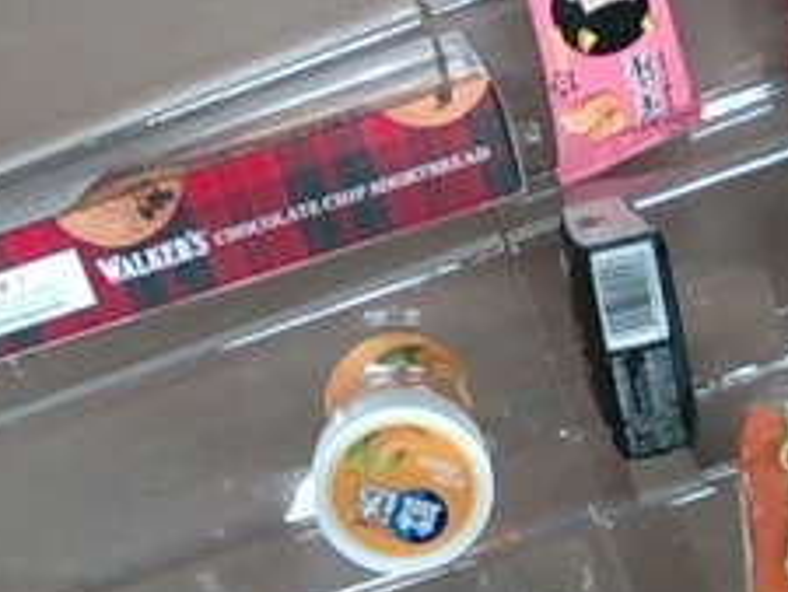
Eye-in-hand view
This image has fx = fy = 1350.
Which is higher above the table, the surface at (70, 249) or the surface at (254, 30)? surface at (70, 249)
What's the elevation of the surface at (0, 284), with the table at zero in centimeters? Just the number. 11.1
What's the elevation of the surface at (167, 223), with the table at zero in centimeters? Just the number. 11.3
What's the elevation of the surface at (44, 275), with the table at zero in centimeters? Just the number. 11.2
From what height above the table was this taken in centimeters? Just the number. 54.7
